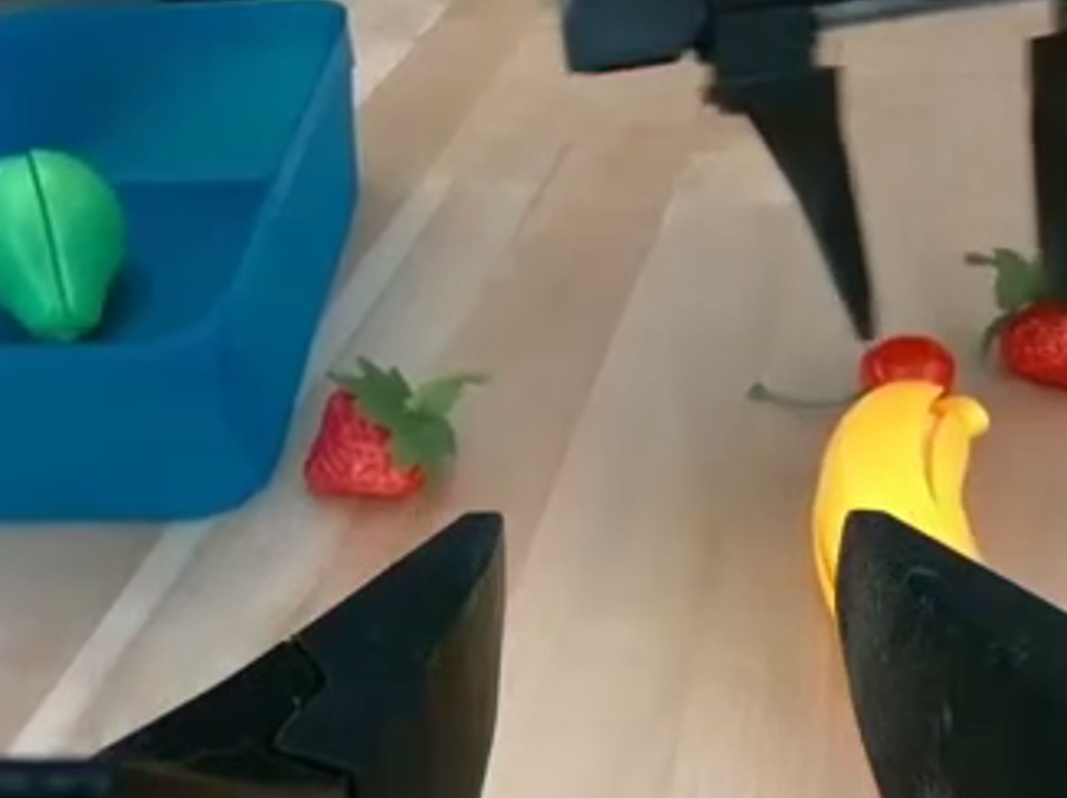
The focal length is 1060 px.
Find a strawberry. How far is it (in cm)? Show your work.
Position in the image: (387, 433)
Edges: (323, 425), (456, 443)
Size in pixels = sqrt((456 - 323)^2 + (443 - 425)^2) = 134 px
Actual size: about 3.4 cm
Depth = focal length * actual size / size in pixels = 1060 * 3.4 / 134 = 26.9 cm
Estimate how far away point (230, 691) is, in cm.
6.8
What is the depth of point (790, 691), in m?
0.230
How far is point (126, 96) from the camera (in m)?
0.378
